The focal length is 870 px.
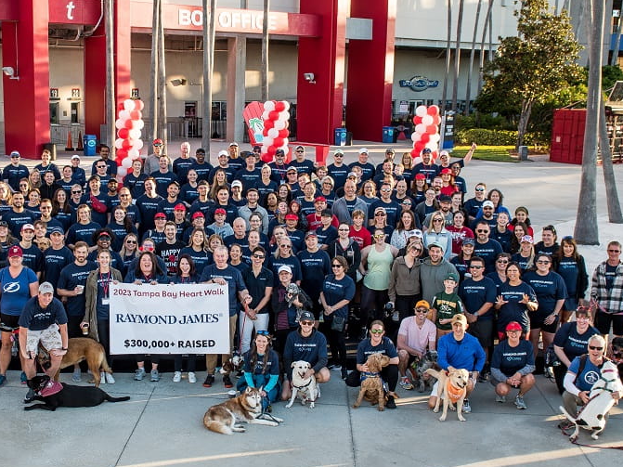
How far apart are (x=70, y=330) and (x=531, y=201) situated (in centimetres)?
1799

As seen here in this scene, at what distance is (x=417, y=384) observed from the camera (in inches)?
432

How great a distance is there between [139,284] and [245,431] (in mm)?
2557

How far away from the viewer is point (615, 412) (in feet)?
34.4

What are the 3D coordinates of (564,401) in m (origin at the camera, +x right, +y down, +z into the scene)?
(2.78, 1.86, 10.04)

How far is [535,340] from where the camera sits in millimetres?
11575

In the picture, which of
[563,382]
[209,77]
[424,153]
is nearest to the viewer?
[563,382]

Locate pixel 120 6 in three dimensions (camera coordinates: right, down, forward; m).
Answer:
(-7.48, -8.94, 33.59)

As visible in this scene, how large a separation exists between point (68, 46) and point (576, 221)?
27.3 m

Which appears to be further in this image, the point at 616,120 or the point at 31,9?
the point at 616,120

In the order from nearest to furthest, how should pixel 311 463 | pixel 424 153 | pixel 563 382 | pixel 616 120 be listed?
1. pixel 311 463
2. pixel 563 382
3. pixel 424 153
4. pixel 616 120

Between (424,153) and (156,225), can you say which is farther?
(424,153)

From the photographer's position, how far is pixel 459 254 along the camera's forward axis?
504 inches

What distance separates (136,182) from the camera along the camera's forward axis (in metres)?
15.8

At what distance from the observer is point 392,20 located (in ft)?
146

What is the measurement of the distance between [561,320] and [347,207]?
403 cm

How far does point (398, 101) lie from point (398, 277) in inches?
1718

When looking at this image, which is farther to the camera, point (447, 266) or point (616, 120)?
point (616, 120)

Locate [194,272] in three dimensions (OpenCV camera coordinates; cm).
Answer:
(-151, 50, 1115)

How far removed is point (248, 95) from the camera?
47.2 metres

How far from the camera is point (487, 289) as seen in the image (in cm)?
1123

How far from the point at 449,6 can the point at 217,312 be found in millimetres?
37911

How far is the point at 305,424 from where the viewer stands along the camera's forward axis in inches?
379
